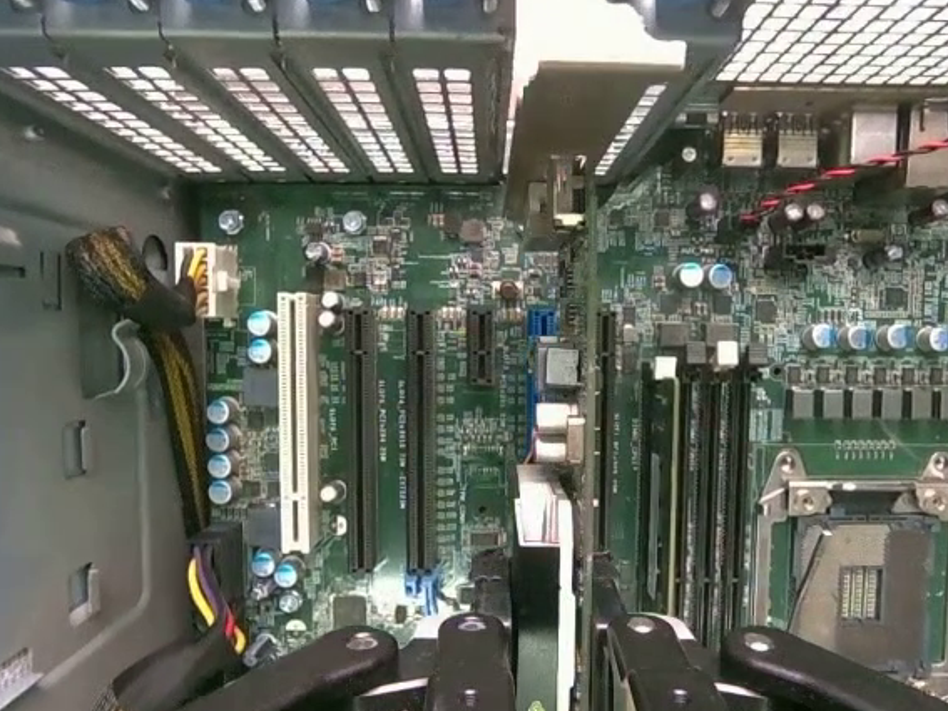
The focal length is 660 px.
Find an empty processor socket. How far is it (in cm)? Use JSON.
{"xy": [860, 583], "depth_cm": 23.4}
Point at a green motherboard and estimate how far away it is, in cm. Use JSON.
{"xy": [739, 310], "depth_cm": 22.7}
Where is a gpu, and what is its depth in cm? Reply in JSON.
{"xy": [542, 644], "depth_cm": 12.1}
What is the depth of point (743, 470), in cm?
22.8
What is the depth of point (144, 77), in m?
0.134
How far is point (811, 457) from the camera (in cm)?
23.1
